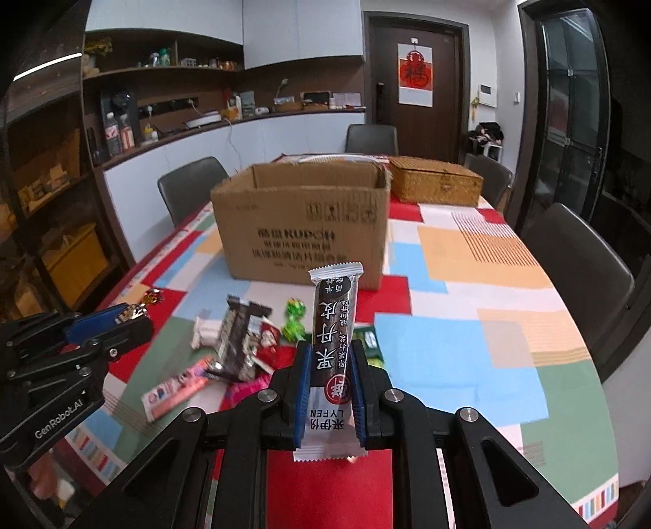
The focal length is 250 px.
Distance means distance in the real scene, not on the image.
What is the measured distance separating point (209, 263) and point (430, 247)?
41.1 centimetres

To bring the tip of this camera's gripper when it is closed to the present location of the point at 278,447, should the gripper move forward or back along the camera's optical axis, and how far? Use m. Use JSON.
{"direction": "back", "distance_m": 0.066}

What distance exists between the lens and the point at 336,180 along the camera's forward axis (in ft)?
1.292

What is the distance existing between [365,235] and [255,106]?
2.449 metres

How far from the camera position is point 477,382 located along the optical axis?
0.741 ft

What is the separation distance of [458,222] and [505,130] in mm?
1888

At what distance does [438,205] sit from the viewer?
0.601m

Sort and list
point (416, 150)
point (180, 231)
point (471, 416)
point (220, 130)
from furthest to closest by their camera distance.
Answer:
1. point (416, 150)
2. point (220, 130)
3. point (180, 231)
4. point (471, 416)

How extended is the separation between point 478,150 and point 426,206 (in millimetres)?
1814

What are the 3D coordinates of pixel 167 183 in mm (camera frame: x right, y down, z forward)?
(-627, -376, 771)

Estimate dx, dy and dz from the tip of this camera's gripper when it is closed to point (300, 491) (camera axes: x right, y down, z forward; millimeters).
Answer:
(-25, 142, 27)

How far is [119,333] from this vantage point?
10.5cm

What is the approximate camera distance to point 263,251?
33.7cm

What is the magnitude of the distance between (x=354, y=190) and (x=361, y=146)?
1.598 meters

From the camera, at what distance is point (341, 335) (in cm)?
10.7

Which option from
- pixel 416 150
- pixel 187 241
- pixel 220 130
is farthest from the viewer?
pixel 416 150

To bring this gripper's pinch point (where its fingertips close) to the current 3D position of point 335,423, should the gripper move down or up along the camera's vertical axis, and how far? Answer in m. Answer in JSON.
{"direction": "down", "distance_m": 0.021}

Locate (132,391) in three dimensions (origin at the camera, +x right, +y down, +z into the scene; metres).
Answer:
(-0.247, 0.139, 0.220)

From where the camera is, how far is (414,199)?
1.988 feet

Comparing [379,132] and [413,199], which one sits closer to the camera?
[413,199]

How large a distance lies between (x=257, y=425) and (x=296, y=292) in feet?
0.975

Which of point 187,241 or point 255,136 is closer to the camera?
point 187,241

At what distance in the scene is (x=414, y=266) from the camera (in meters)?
0.395

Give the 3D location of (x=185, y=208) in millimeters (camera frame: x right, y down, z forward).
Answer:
(-567, -285, 846)

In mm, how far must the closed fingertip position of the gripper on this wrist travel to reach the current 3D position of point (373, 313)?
198

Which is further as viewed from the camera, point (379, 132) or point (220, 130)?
point (379, 132)

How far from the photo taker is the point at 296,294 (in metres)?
0.353
